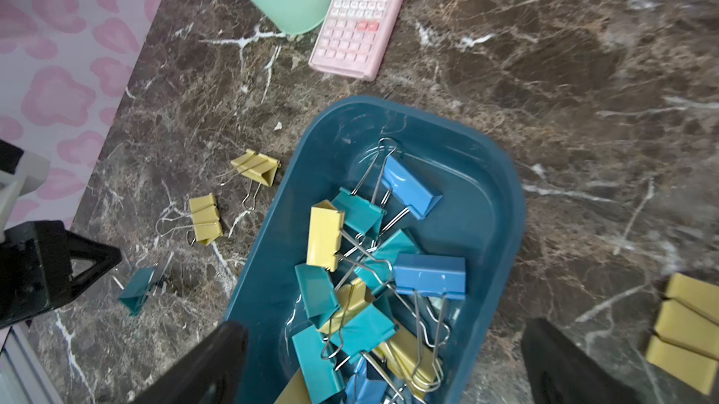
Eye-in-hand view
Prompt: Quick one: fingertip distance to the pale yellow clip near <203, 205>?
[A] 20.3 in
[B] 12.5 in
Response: [B] 12.5 in

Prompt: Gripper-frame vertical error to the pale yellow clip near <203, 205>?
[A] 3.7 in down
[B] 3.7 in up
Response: [A] 3.7 in down

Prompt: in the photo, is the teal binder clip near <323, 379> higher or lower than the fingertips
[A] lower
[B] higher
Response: [A] lower

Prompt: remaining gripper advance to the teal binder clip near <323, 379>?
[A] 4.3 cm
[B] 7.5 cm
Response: [B] 7.5 cm

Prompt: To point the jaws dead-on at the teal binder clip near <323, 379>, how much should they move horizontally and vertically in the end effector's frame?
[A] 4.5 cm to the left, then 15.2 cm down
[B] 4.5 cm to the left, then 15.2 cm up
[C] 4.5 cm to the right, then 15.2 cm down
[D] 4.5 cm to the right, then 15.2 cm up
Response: [A] 4.5 cm to the left, then 15.2 cm down

